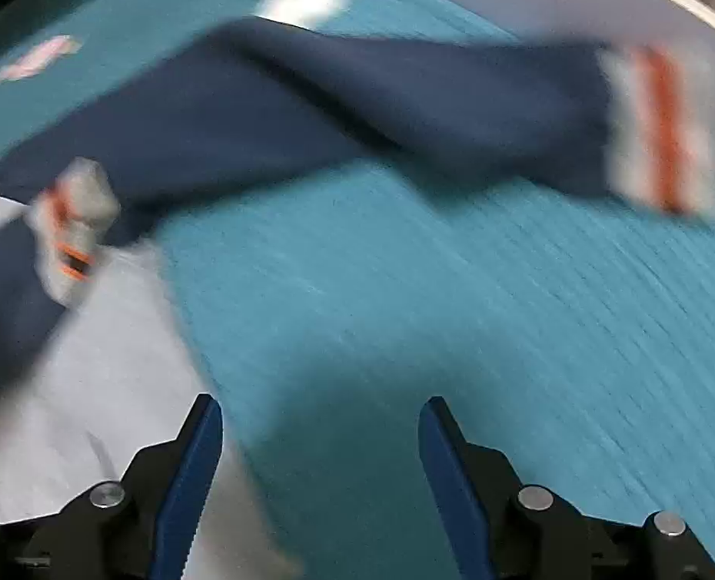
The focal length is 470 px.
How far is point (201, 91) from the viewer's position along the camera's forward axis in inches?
11.85

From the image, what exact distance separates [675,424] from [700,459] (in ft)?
0.07

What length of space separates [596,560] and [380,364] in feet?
0.48

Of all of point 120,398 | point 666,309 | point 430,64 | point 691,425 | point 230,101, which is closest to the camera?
point 691,425

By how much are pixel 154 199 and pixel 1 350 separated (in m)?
0.14

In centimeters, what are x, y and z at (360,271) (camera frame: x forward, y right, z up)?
(22.9, 0.1, 0.9)

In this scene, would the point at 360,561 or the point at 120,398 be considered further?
the point at 120,398

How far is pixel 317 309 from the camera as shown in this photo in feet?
0.74

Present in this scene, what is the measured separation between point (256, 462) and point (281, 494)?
1.9 centimetres

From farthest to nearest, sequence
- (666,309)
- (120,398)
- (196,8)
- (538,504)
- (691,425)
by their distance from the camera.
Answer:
(196,8) → (120,398) → (666,309) → (691,425) → (538,504)

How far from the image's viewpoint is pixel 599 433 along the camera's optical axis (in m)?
0.17

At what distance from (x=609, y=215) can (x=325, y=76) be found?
0.551ft

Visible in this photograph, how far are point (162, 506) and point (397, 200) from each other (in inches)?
7.69

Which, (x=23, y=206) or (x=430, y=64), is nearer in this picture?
(x=430, y=64)

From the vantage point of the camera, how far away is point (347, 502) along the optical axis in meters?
0.18

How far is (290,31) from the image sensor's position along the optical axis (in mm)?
279

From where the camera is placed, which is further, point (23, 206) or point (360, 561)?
point (23, 206)

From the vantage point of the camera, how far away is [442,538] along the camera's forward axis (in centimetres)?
17.2

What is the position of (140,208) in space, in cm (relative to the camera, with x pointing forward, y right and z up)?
(26.4, -13.1, 5.0)

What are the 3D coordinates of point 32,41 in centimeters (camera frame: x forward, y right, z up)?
(46.0, -42.6, 33.8)

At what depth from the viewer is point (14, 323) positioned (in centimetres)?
24.7

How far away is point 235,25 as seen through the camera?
1.003 feet

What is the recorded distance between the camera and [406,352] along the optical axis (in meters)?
0.21
